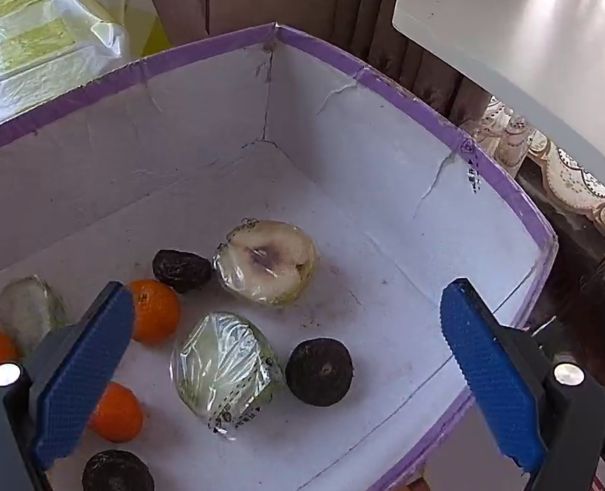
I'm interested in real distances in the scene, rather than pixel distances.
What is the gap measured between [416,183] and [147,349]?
0.204 meters

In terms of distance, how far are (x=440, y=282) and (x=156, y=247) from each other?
0.203 meters

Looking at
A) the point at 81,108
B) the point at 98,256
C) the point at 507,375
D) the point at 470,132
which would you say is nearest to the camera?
the point at 507,375

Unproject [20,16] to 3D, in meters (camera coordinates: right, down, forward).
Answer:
(-0.247, -0.188, 0.273)

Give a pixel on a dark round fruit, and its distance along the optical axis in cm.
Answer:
(118, 481), 18.9 cm

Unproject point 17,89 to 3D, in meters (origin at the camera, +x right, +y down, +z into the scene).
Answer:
(-0.185, -0.093, 0.219)

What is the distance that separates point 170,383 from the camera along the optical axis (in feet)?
0.817

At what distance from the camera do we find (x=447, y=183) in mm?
251

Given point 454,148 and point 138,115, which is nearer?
point 454,148

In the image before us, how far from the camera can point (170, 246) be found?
0.301 metres

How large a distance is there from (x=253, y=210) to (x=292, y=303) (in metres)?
0.082

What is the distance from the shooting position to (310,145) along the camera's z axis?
0.329 meters

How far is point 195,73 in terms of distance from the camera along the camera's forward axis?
26.5 cm

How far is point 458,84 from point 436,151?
1.785 feet

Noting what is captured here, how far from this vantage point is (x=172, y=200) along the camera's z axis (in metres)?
0.322

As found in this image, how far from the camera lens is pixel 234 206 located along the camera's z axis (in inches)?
12.84

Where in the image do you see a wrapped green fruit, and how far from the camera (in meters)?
(225, 371), 0.220 meters

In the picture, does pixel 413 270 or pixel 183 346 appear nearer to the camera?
pixel 183 346

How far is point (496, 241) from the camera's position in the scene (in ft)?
0.769

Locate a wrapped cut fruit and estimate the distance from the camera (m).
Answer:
(266,260), 0.268 m
